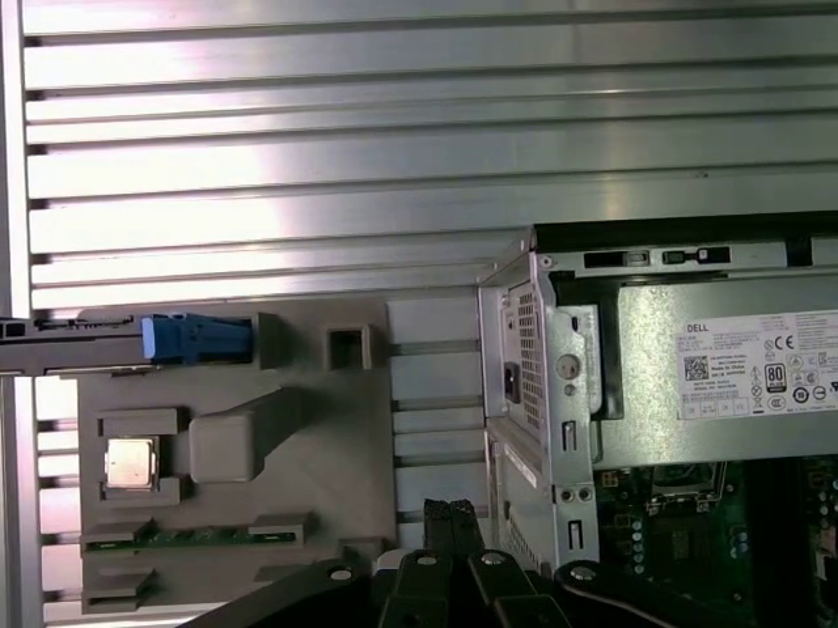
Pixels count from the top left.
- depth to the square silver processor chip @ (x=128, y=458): 0.345 m
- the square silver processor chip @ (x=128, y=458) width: 0.033 m
